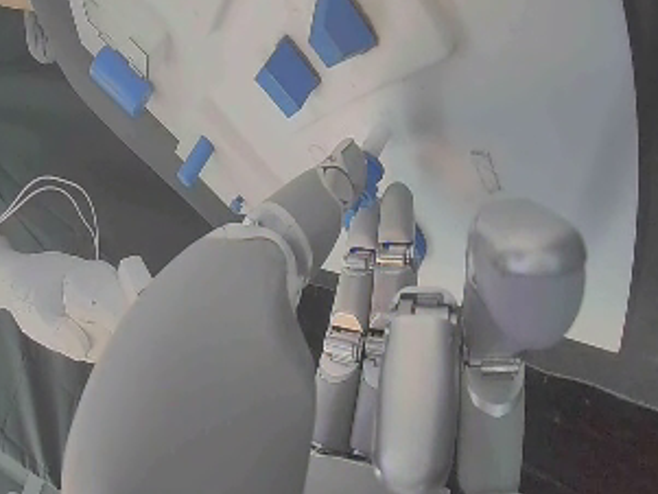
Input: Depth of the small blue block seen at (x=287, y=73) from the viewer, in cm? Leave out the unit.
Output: 11.0
